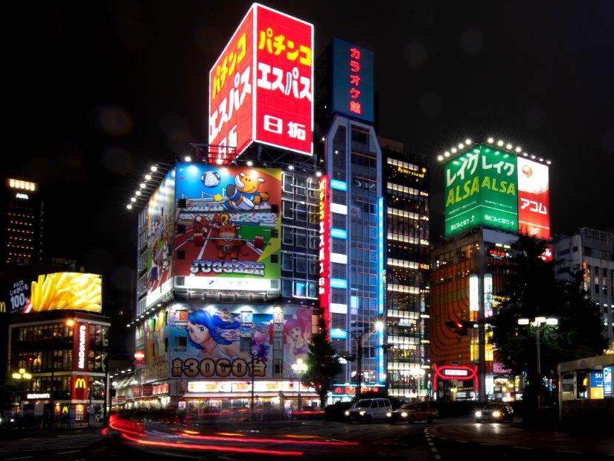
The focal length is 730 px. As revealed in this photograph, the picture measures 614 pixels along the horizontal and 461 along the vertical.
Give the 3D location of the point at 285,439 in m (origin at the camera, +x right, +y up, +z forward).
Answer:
(-0.87, -8.43, 29.63)

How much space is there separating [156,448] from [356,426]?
25494mm

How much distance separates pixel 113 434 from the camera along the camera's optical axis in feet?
101

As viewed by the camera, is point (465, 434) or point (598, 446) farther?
point (465, 434)

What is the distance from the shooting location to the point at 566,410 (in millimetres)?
37341

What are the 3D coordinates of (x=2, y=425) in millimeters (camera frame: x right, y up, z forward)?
(-22370, -14325, 53869)

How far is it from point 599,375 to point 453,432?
7.47m

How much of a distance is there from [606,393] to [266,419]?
117 ft

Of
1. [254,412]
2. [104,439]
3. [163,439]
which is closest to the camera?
[163,439]

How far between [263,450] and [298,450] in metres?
1.13

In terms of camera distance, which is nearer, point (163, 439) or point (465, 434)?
point (163, 439)

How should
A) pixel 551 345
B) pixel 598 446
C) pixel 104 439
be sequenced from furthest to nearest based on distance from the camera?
pixel 551 345
pixel 104 439
pixel 598 446

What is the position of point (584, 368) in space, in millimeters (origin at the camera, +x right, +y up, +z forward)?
(13185, -6537, 34792)

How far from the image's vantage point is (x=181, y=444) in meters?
25.3

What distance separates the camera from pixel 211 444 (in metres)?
25.5

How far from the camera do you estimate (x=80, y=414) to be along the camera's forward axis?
79001 mm

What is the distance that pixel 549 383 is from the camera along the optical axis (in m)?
66.8

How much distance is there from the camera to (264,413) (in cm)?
6436

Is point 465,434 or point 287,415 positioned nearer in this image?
point 465,434

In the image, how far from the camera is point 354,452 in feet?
71.7

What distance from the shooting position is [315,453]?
21.5 metres

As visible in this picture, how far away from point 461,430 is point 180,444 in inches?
748

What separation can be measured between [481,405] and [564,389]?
3051 cm
